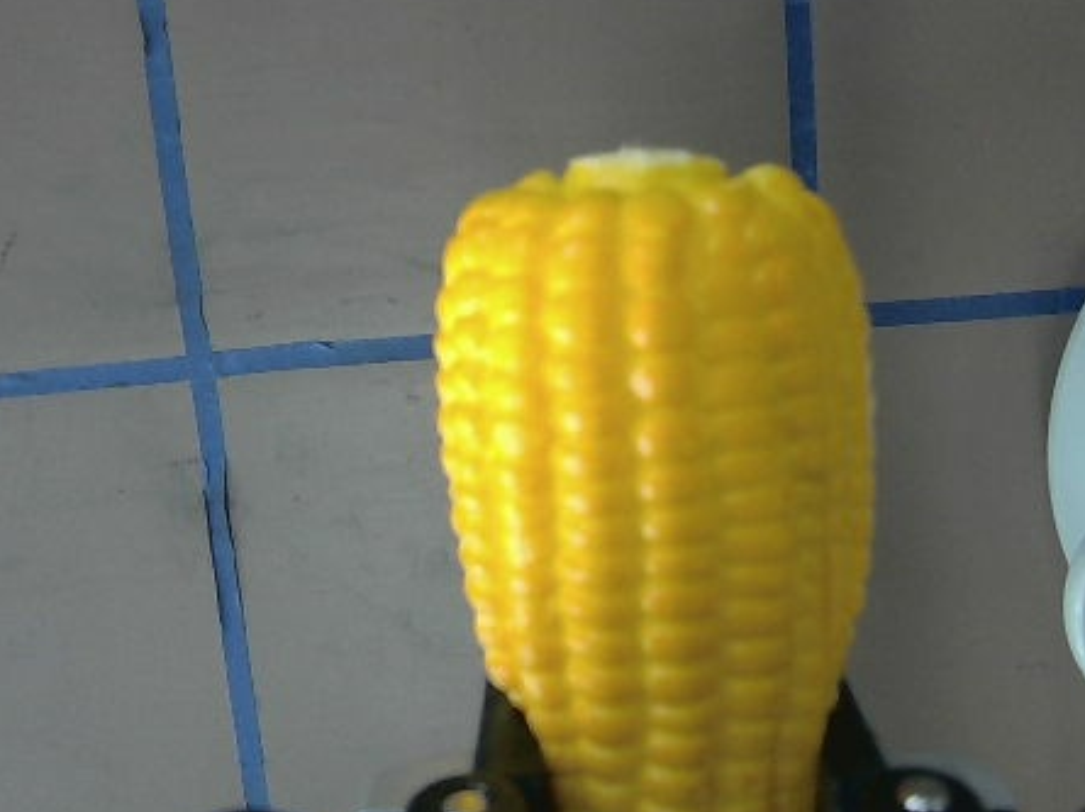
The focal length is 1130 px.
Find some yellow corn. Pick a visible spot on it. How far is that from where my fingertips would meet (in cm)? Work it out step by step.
Where the fingertips would meet: pixel (656, 703), depth ≈ 16.0 cm
Yellow corn: pixel (664, 488), depth ≈ 11.6 cm
Forward = object depth − fingertip depth = 11.6 − 16.0 = -4.4 cm
Right of the fingertips ≈ -0.3 cm
Down from the fingertips ≈ -3.8 cm
Straight-line distance = √(forward² + right² + down²) = √((-4.4)² + (-0.3)² + (-3.8)²) = 5.8 cm
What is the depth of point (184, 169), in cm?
43.1
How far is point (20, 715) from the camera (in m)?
0.468
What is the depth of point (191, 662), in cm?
46.4
